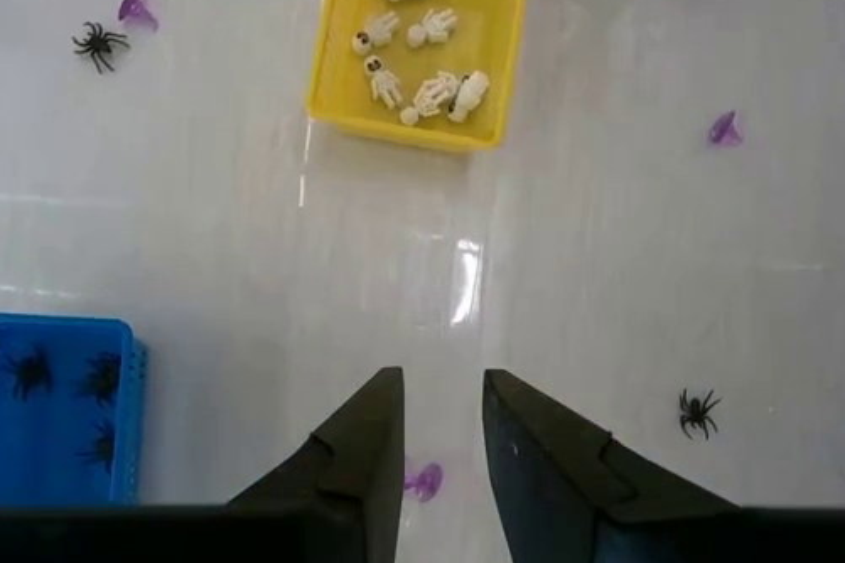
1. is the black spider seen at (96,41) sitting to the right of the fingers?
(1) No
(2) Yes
(1)
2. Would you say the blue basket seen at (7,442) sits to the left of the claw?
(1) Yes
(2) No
(1)
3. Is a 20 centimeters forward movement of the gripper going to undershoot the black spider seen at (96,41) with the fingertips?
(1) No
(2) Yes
(2)
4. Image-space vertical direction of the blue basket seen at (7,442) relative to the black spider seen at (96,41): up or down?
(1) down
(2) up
(1)
